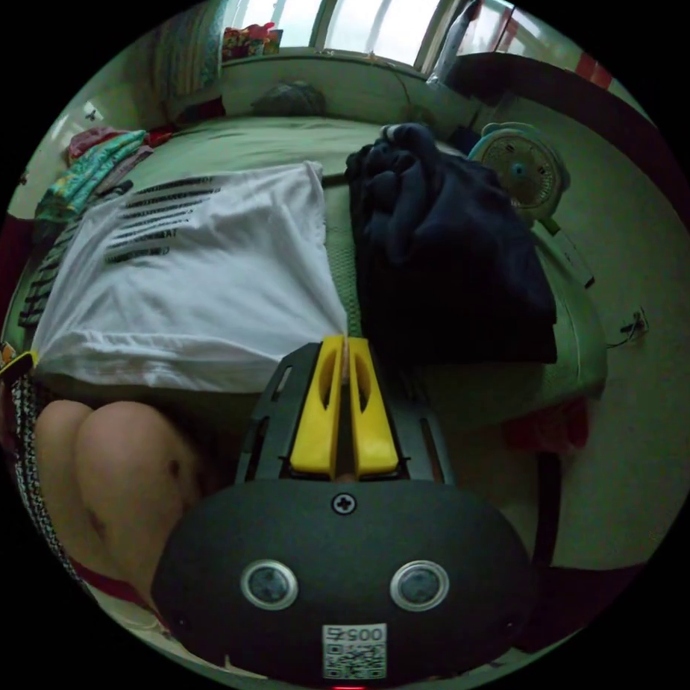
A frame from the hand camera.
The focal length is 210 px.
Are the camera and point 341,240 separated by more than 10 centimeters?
yep
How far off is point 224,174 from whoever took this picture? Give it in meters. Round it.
About 0.26 meters.
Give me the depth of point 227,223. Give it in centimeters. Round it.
Around 22 centimeters.
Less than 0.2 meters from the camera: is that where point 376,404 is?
yep
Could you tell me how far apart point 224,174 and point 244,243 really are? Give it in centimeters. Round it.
I'd say 20 centimeters.
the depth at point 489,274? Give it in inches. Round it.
It's about 4 inches away.
